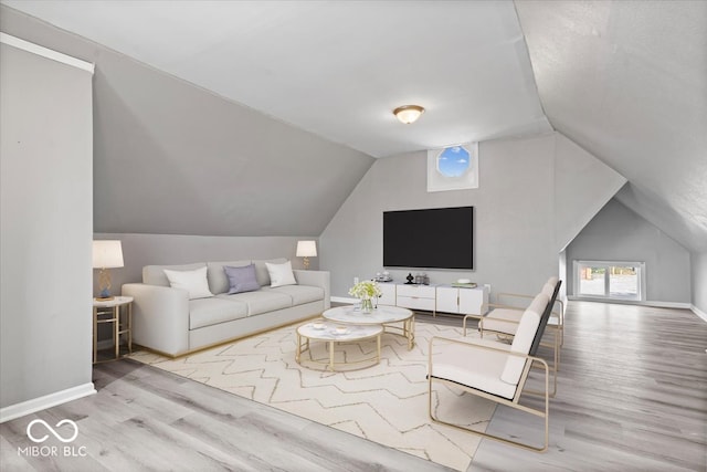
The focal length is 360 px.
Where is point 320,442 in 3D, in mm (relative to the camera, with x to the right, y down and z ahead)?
(-201, 1273, 2246)

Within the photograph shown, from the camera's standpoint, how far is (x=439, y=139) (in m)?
5.78

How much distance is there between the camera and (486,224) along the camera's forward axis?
5.91 meters

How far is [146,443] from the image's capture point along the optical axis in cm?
223

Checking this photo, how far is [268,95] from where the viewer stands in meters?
4.04

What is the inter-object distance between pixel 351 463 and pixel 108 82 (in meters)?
3.66

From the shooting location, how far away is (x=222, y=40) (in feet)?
9.55

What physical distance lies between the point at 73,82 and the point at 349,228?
5001 mm

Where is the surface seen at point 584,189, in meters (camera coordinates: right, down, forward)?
(3.27, -0.66, 5.15)

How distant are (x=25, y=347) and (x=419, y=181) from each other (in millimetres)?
5543

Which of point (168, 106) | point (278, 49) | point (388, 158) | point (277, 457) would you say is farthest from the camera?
point (388, 158)

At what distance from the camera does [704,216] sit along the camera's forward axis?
11.8 ft

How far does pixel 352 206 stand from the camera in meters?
7.27

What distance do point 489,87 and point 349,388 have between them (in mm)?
3286

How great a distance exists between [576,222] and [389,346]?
130 inches

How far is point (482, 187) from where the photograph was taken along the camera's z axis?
5.96 metres

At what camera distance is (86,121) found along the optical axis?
2.99 metres

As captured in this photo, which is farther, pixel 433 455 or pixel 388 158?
pixel 388 158

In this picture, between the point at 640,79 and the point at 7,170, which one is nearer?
the point at 640,79

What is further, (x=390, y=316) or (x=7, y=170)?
(x=390, y=316)

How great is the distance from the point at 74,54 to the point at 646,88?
4131mm

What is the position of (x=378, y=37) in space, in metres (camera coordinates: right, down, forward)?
(0.20, -1.56, 2.86)

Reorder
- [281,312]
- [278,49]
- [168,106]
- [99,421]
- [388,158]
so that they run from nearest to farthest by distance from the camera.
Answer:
1. [99,421]
2. [278,49]
3. [168,106]
4. [281,312]
5. [388,158]
